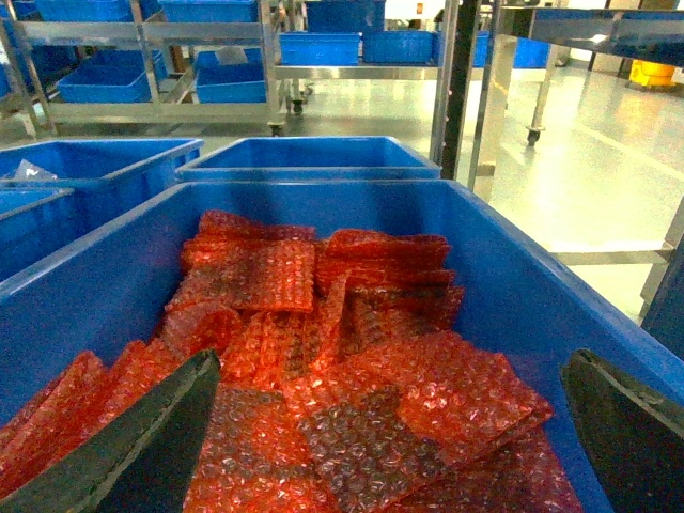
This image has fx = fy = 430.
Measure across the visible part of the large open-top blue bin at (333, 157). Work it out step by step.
Physical size ≈ 35.1 cm
Endpoints: (198, 159), (424, 157)
Size in pixels = √((424 − 198)² + (159 − 157)²) = 226 px
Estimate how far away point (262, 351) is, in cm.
33.1
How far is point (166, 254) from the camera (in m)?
0.446
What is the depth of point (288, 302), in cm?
39.2
